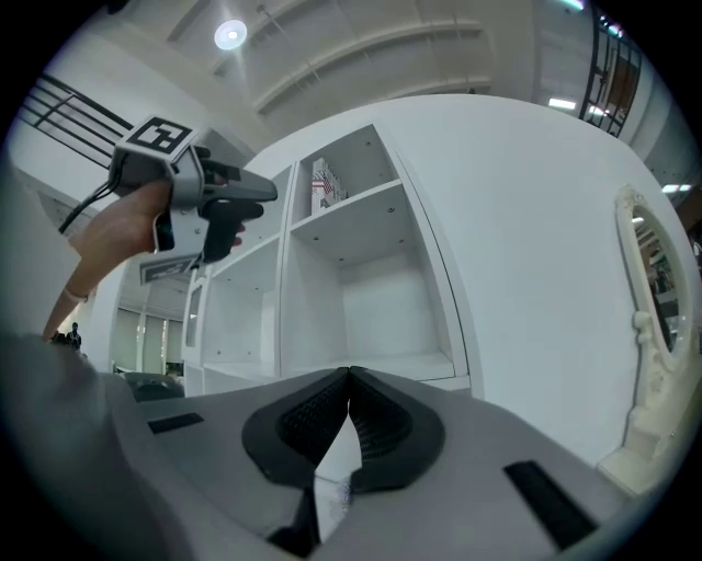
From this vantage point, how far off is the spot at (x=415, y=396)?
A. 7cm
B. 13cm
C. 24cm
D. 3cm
A
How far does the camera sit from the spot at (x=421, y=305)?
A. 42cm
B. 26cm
A
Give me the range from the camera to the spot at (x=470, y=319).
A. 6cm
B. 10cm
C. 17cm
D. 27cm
C
